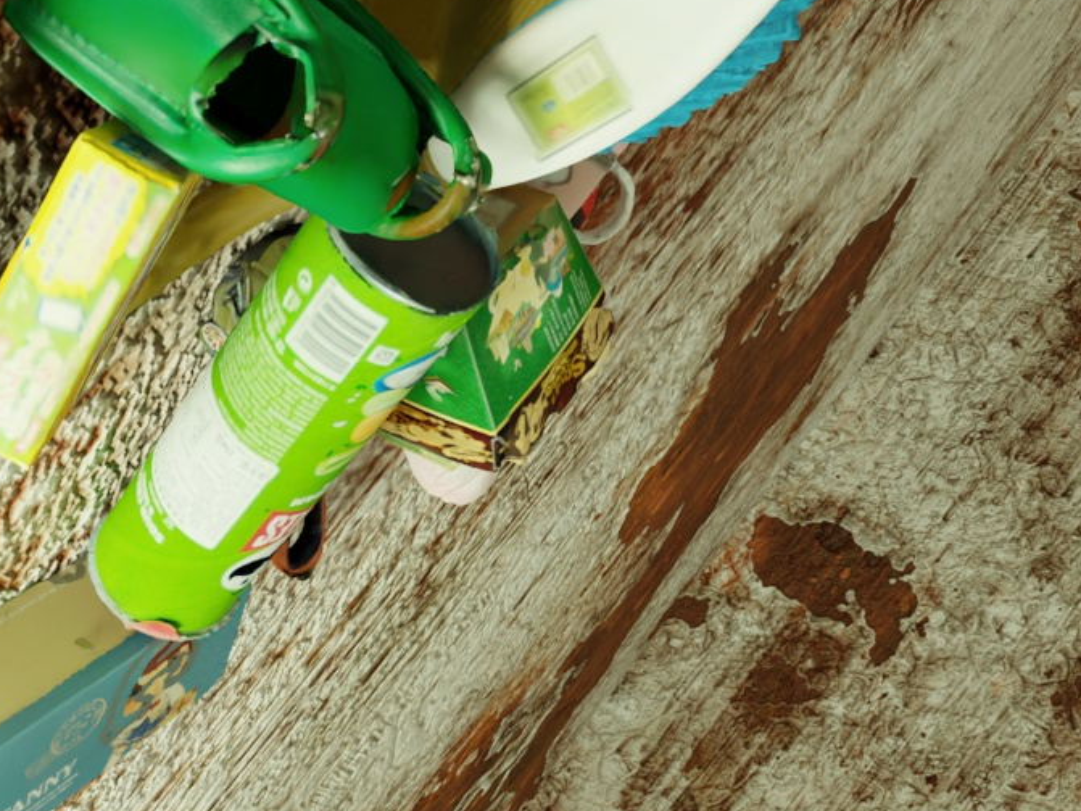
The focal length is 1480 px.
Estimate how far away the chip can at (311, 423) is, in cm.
57.7
